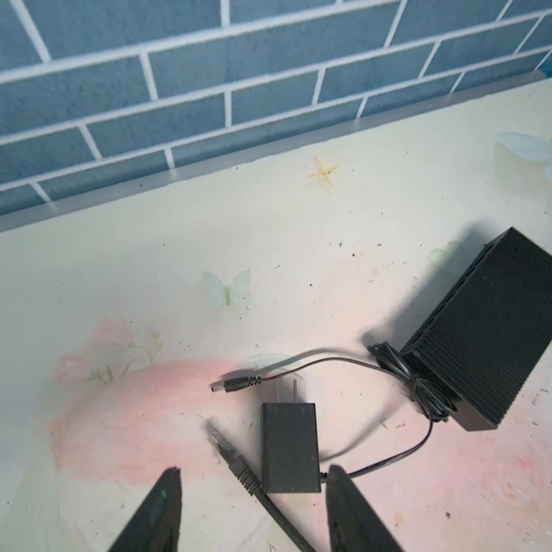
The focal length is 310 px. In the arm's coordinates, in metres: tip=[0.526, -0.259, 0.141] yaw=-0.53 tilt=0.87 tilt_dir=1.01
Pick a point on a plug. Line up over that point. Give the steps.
Plug: pixel (224, 446)
Going straight down, the gripper lands at: (240, 460)
Error right in the picture ≈ -0.010 m
Error up in the picture ≈ 0.008 m
Picture right, in the arm's axes = (cos(yaw), sin(yaw)) = (cos(-0.53), sin(-0.53)) = (0.863, -0.506)
Picture up, in the arm's axes = (-sin(yaw), cos(yaw)) = (0.506, 0.863)
Move = error right × picture right + error up × picture up = -0.010 × (0.863, -0.506) + 0.008 × (0.506, 0.863) = (-0.005, 0.012) m
New position = tip + move = (0.526, -0.259) + (-0.005, 0.012) = (0.521, -0.247) m
Distance to move = √((-0.005)² + 0.012²) = 0.013 m
Lined up to begin with (within 0.02 m)? 0.013 < 0.02, so yes
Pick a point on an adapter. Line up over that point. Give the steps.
Adapter: pixel (290, 446)
Going straight down, the gripper lands at: (240, 460)
Error right in the picture ≈ 0.030 m
Error up in the picture ≈ 0.007 m
Picture right, in the arm's axes = (cos(yaw), sin(yaw)) = (cos(-0.53), sin(-0.53)) = (0.863, -0.506)
Picture up, in the arm's axes = (-sin(yaw), cos(yaw)) = (0.506, 0.863)
Move = error right × picture right + error up × picture up = 0.030 × (0.863, -0.506) + 0.007 × (0.506, 0.863) = (0.029, -0.009) m
New position = tip + move = (0.526, -0.259) + (0.029, -0.009) = (0.555, -0.268) m
Distance to move = √(0.029² + (-0.009)²) = 0.030 m
Lined up to begin with (within 0.02 m)? 0.030 ≥ 0.02, so no
